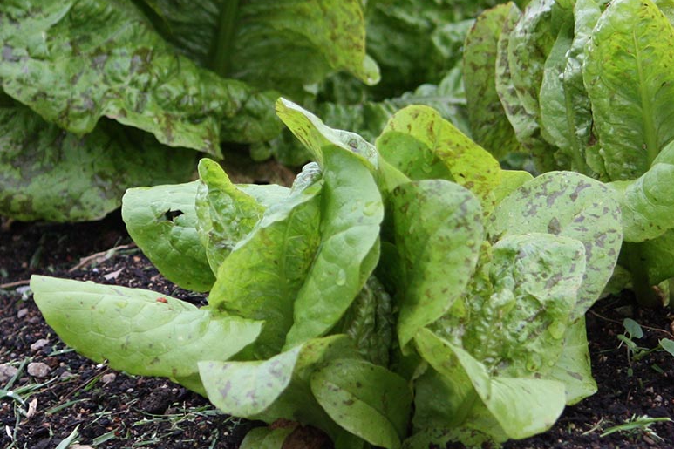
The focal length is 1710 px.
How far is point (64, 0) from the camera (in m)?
0.811
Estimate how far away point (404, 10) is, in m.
0.942
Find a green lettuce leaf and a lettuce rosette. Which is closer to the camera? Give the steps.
Green lettuce leaf: pixel (92, 44), depth ≈ 81.5 cm
Lettuce rosette: pixel (363, 293), depth ≈ 63.4 cm
Depths: 63.4 < 81.5
Closer to the camera: lettuce rosette
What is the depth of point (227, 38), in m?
0.873
